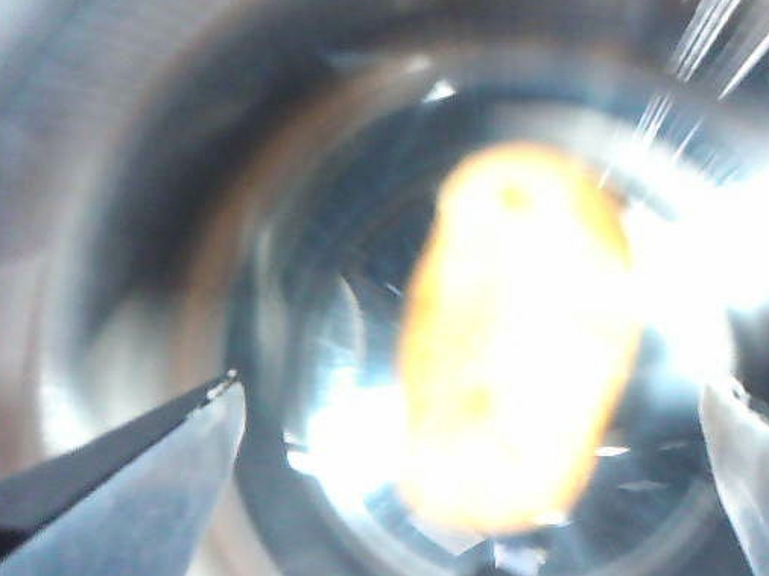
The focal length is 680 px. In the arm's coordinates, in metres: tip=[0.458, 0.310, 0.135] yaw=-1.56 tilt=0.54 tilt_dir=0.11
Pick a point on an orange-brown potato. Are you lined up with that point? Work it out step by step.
Orange-brown potato: at (511, 354)
Spot straight below the gripper: (488, 388)
Offset right in the picture ≈ 0.005 m
Offset up in the picture ≈ 0.008 m
Picture right, in the arm's axes = (cos(yaw), sin(yaw)) = (cos(-1.56), sin(-1.56)) = (0.011, -1.000)
Picture up, in the arm's axes = (-sin(yaw), cos(yaw)) = (1.000, 0.011)
Move = offset right × picture right + offset up × picture up = 0.005 × (0.011, -1.000) + 0.008 × (1.000, 0.011) = (0.008, -0.005) m
Goal = tip + move = (0.458, 0.310) + (0.008, -0.005) = (0.466, 0.305) m
Distance to move = √(0.008² + (-0.005)²) = 0.009 m
Lined up (within 0.02 m)? 0.009 < 0.02, so yes
